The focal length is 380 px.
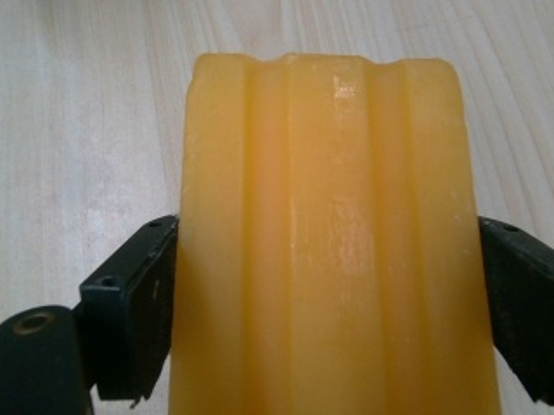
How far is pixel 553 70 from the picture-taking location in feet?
0.65

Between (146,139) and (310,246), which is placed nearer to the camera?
(310,246)

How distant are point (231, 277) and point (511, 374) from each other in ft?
0.50

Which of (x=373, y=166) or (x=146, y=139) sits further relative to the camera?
(x=146, y=139)

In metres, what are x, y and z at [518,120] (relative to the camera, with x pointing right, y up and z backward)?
(0.125, 0.045, -0.190)

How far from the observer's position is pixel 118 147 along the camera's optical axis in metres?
0.18

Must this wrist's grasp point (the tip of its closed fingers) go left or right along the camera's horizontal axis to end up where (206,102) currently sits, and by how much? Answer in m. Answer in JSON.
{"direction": "left", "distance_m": 0.029}

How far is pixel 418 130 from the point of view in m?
0.09

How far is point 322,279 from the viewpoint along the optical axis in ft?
0.26

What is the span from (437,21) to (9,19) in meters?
0.23

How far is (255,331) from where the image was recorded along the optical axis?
79 mm

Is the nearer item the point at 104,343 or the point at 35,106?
the point at 104,343

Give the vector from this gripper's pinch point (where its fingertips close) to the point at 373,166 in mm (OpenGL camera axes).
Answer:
(10, 16, 26)

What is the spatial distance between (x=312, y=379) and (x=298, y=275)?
0.02 metres

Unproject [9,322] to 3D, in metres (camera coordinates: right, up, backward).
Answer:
(-0.045, -0.019, -0.064)

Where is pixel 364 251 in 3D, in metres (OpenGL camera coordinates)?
(0.019, -0.010, -0.081)

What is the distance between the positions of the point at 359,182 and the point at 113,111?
147 millimetres

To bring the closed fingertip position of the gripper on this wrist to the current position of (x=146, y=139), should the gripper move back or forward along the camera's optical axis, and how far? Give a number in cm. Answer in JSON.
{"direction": "forward", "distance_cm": 7.1}

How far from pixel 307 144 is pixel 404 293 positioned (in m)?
0.04

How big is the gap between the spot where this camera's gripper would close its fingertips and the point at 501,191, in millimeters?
121

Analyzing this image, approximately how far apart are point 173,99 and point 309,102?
0.391ft

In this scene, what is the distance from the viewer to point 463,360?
0.248 feet

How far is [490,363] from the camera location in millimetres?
76

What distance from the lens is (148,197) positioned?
6.95 inches

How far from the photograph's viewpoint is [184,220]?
3.35 inches
